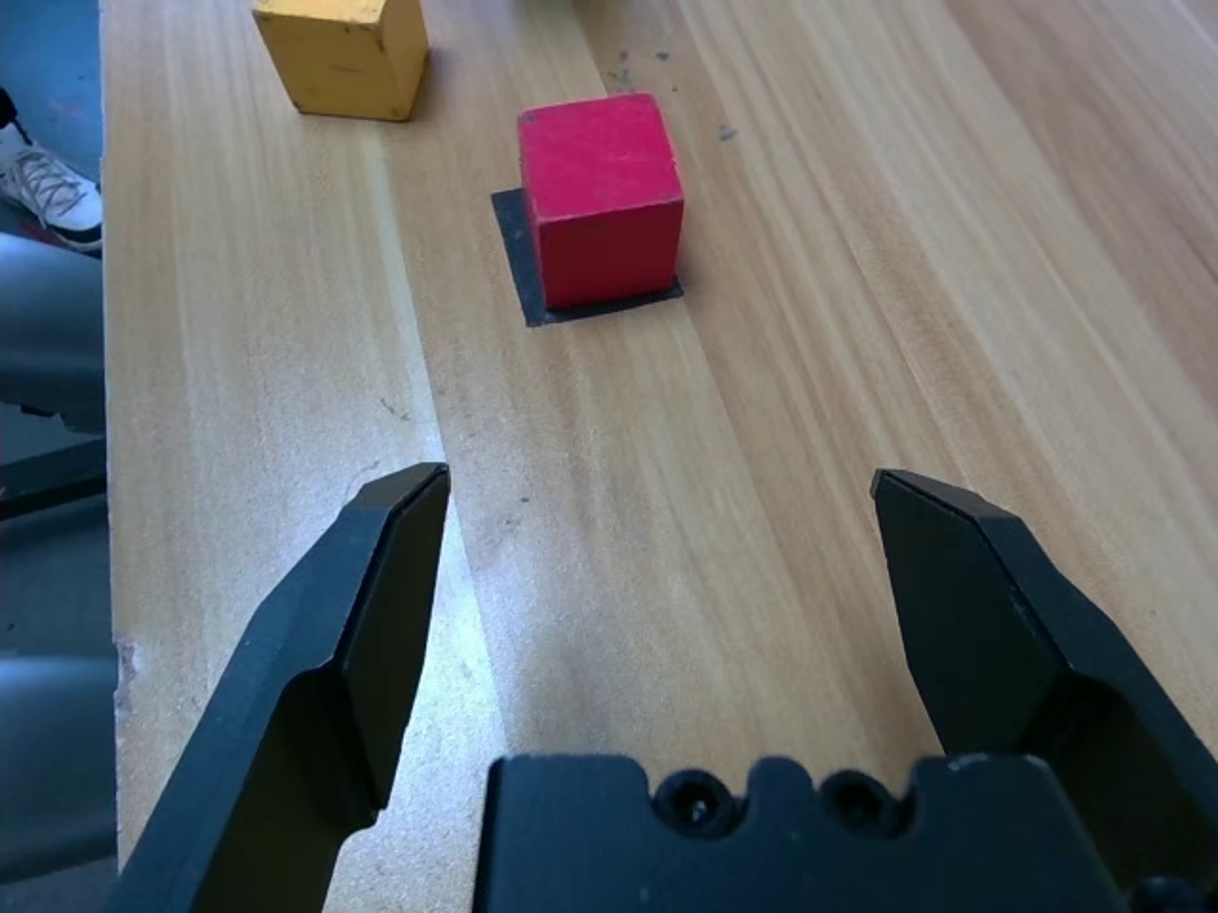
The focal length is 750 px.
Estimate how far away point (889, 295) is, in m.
0.234
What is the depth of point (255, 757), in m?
0.069
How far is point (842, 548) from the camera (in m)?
0.201
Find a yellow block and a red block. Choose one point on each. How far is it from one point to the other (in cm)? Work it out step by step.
Yellow block: pixel (349, 58), depth ≈ 24.0 cm
Red block: pixel (598, 166), depth ≈ 20.5 cm
Offset in the image plane ≈ 9.4 cm
Depth offset = 24.0 − 20.5 = 3.5 cm
Distance = √(offset in the image plane² + depth offset²) = √(9.4² + 3.5²) = 10.0 cm
